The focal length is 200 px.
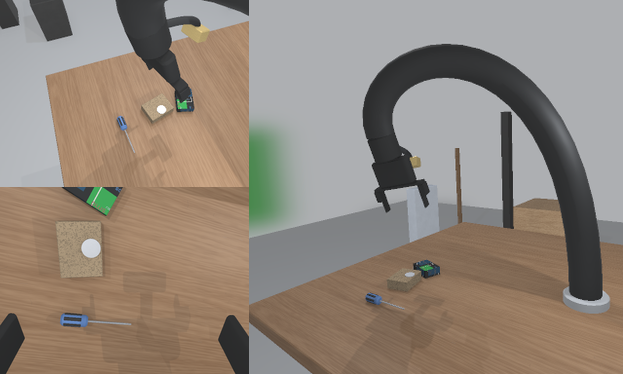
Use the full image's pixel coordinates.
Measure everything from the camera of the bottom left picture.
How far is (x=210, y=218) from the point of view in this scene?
0.989 feet

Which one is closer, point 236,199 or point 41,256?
point 41,256

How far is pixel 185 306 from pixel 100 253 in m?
0.18

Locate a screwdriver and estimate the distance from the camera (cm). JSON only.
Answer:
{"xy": [81, 320], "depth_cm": 29.6}

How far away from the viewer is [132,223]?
28.5 centimetres

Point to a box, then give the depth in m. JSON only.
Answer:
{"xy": [73, 250], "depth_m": 0.259}

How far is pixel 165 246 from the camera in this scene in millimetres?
303

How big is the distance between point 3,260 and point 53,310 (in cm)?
9.9

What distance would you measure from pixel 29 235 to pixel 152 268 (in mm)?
182

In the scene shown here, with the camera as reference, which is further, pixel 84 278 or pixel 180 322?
pixel 180 322

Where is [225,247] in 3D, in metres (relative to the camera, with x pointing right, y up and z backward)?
(0.163, 0.053, -0.320)

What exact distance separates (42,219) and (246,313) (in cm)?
38.1

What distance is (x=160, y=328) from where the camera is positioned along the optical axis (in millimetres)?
346

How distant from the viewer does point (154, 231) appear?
0.29m

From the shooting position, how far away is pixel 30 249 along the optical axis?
10.73 inches

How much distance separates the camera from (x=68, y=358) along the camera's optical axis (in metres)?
0.33

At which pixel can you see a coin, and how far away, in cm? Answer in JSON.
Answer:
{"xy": [91, 248], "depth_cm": 25.9}

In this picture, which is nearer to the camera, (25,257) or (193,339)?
(25,257)

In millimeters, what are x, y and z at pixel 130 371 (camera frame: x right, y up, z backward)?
(11, -167, -364)

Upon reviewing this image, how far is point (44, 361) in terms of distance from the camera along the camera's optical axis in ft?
1.08
